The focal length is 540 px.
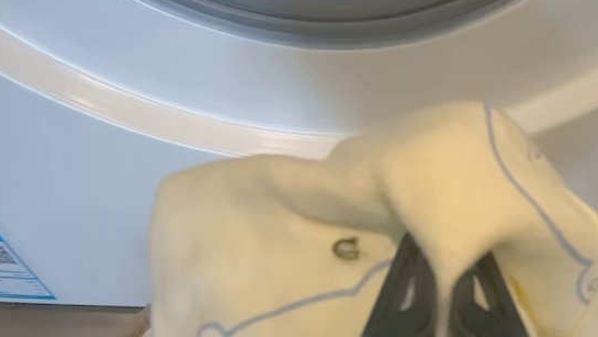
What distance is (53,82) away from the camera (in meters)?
0.33

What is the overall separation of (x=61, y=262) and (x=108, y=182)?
0.416 feet

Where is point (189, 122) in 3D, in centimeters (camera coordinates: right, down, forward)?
(-6.1, -2.7, 34.4)

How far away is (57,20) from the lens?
31.2cm

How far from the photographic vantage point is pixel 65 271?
0.49 m

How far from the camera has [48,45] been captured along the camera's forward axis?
32.3 cm

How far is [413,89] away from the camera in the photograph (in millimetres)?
306

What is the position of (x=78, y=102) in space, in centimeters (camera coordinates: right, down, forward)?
(-11.7, -3.6, 33.4)

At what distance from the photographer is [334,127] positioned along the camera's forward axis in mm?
335

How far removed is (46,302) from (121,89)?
0.28 metres

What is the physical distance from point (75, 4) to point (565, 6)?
24.6 cm

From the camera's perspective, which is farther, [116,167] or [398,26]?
[116,167]

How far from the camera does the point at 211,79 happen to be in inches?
12.81

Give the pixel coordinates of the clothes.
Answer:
(263, 256)

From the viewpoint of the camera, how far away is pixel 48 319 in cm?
56.8

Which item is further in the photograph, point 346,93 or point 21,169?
point 21,169

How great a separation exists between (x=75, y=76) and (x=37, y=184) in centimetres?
9.8
